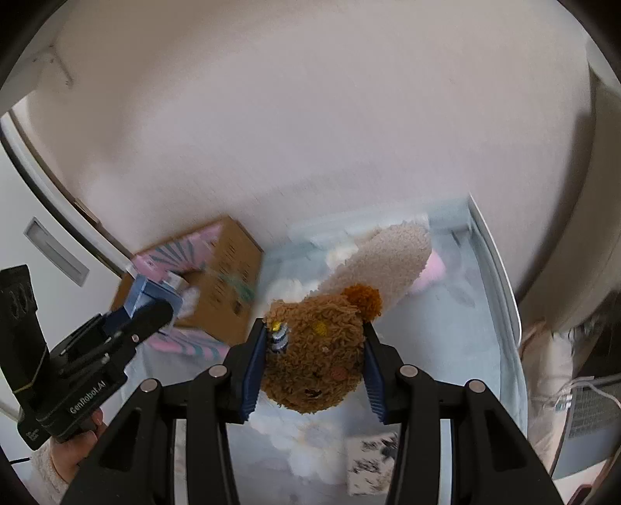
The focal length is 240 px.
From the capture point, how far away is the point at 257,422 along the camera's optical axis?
0.221 meters

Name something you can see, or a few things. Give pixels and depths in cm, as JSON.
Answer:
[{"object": "brown plush toy", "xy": [316, 356], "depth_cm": 9.7}]

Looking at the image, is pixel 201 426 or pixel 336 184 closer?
pixel 201 426

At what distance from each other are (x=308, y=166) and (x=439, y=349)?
9.73 inches

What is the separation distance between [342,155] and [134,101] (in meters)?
0.282

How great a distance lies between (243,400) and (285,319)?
4.5 cm

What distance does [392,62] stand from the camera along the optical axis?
16.4 cm

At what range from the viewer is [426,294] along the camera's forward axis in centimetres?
23.5

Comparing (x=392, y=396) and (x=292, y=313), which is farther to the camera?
(x=292, y=313)

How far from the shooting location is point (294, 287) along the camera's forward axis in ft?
1.067

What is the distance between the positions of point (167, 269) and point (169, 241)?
85mm

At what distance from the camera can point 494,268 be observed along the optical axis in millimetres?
195

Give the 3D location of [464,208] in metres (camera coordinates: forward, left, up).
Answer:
(0.247, -0.193, 0.064)

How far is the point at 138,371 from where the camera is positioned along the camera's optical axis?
34.4cm

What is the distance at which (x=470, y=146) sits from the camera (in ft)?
0.700

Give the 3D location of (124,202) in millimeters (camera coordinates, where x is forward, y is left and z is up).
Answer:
(346, 345, 108)

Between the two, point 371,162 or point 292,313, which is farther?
point 371,162

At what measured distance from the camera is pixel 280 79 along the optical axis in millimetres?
192
